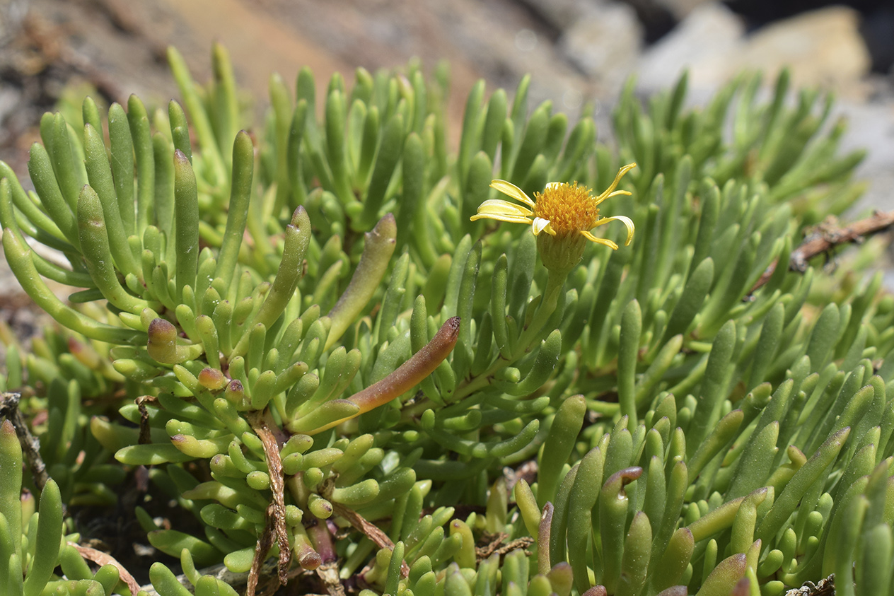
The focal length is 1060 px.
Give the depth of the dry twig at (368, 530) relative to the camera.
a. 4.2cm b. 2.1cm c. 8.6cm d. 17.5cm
d
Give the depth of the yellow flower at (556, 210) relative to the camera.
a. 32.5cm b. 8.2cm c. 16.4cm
c
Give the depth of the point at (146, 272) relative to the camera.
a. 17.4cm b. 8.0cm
a
